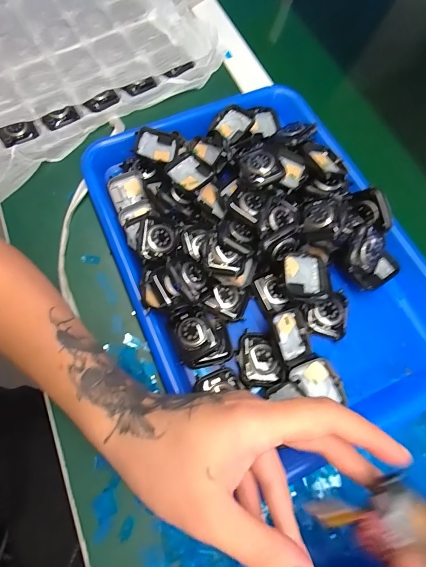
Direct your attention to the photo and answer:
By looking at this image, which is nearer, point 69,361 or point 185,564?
point 69,361

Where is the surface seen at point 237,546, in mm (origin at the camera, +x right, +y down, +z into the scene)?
(10, 124, 184)

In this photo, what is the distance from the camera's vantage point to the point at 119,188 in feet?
1.073

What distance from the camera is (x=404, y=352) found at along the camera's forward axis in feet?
1.077

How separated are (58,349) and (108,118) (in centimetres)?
27.0

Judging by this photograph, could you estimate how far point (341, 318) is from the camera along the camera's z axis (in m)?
0.320

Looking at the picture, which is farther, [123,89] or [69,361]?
[123,89]

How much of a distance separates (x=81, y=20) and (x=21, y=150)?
0.677ft

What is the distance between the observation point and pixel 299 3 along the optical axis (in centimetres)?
91.2

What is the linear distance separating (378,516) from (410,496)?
0.78 inches

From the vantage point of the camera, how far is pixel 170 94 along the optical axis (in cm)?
37.6

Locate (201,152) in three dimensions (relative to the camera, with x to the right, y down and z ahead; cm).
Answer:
(-1.2, -13.6, 33.8)

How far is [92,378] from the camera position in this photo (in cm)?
21.7

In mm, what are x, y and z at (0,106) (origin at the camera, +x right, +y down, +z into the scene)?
(-233, -194, 332)

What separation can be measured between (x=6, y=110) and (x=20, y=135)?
0.126 ft

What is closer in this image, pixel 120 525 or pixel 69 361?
pixel 69 361

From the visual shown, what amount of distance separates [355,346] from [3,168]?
382 millimetres

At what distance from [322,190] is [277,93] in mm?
128

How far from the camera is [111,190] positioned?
12.81 inches

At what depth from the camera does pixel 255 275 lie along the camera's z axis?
0.321 m

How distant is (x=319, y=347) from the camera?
318mm

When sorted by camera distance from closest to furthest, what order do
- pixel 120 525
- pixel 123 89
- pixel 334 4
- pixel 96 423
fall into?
1. pixel 96 423
2. pixel 120 525
3. pixel 123 89
4. pixel 334 4

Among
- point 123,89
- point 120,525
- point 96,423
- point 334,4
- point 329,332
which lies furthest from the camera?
point 334,4
